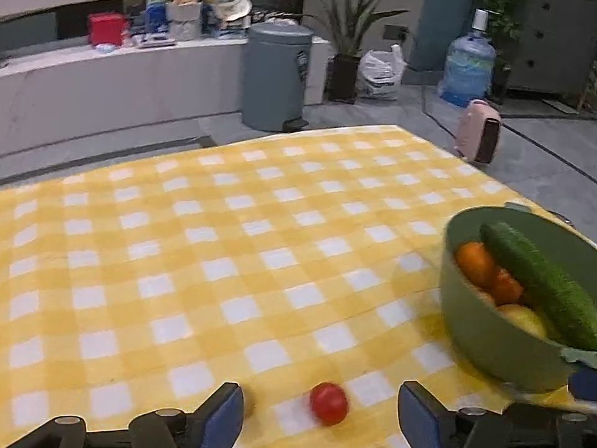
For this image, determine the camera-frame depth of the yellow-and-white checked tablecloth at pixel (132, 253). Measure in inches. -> 17.0
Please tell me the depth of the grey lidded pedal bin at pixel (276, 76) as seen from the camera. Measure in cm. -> 160.2
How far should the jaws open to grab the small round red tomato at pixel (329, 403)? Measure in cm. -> 2.7
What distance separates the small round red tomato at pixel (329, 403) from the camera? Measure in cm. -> 31.3
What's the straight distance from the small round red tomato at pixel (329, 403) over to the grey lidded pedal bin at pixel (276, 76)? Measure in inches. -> 61.0
